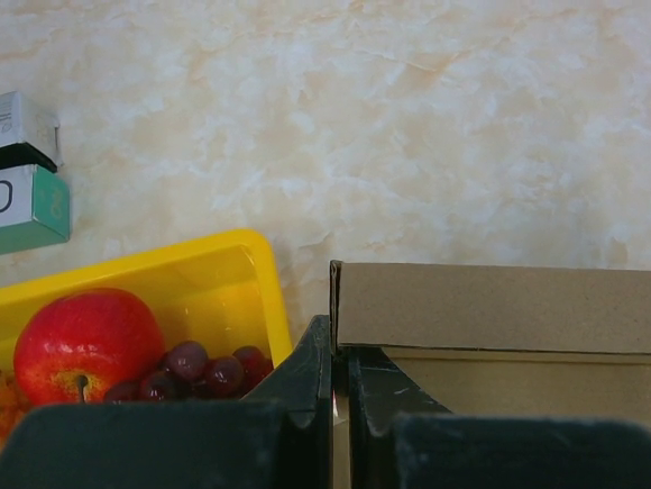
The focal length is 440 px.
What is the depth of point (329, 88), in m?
0.364
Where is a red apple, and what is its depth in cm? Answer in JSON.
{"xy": [93, 340], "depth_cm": 23.0}
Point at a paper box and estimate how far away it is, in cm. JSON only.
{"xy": [497, 340], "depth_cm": 10.2}
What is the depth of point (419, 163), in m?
0.341
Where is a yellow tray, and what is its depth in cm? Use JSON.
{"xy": [211, 289], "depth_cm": 31.3}
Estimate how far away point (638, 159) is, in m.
0.332
